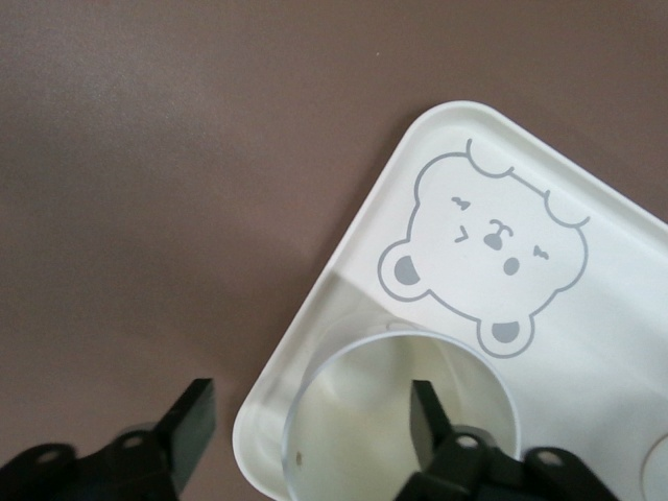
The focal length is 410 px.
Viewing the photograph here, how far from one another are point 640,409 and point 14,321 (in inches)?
13.12

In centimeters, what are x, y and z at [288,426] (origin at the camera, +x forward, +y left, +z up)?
(12.7, 1.5, -5.4)

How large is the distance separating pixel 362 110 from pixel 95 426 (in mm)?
210

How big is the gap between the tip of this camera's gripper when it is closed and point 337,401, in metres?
0.041

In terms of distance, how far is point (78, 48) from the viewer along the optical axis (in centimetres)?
19.4

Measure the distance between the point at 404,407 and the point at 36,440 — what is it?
0.612 feet

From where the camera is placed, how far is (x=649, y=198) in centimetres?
21.8

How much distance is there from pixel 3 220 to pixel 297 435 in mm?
176

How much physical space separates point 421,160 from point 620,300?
0.134 metres

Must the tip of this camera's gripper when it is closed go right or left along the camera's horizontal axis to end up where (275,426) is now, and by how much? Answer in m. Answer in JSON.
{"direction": "left", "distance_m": 0.021}

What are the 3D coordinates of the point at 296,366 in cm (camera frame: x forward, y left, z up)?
(20.1, 2.0, -5.6)

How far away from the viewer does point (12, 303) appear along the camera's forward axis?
0.650 ft

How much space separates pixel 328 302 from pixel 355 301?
1.4 cm

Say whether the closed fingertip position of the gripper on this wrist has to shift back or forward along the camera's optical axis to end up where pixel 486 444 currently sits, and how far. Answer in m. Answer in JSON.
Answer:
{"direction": "back", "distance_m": 0.056}

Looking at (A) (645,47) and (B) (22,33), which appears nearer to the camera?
(B) (22,33)

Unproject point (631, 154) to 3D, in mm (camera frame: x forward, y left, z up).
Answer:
(216, -159, 54)

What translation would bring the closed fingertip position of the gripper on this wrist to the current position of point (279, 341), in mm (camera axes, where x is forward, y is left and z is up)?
(44, 20, 18)

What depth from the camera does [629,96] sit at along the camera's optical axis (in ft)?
0.704

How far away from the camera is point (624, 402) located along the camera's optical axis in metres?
0.221

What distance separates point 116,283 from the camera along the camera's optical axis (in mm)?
201

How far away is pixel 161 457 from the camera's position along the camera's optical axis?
4.00 inches

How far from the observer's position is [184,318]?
0.670 ft

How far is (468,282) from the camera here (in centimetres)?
21.1
